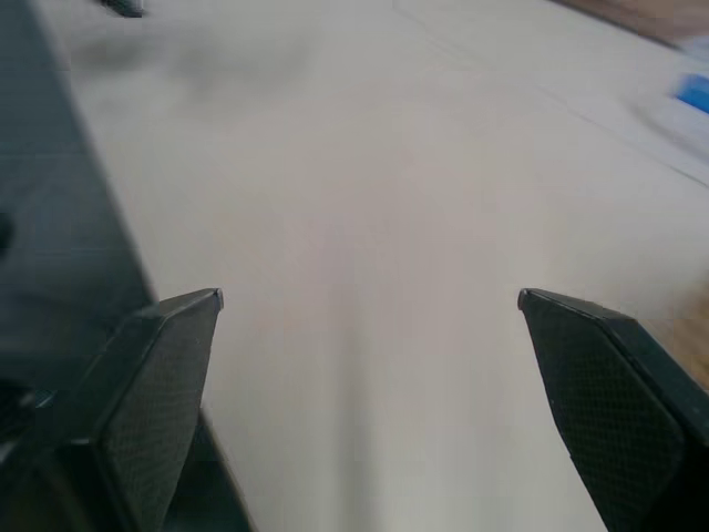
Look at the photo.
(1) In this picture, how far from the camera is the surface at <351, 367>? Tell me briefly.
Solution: Estimated at 0.223m.
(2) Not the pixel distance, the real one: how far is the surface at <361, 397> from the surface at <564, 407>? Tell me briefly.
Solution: Around 0.142m.
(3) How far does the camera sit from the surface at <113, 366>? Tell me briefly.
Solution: Approximately 0.062m.
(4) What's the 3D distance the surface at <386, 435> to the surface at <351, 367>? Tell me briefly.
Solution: About 0.037m, straight-line.
